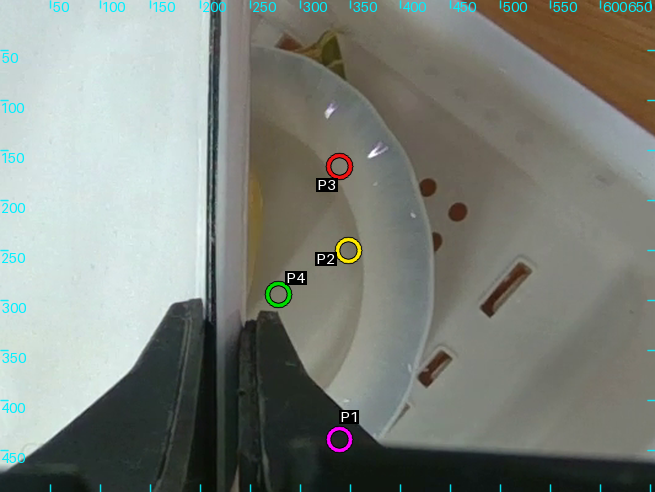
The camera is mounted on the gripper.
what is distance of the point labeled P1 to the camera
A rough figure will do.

roughly 84 millimetres

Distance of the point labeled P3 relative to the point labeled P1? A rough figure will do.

roughly 253 millimetres

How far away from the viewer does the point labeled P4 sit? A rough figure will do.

roughly 351 millimetres

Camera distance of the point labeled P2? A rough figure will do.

roughly 336 millimetres

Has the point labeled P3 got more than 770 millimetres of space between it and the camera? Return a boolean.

false

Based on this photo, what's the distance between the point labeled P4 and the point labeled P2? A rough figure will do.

roughly 39 millimetres

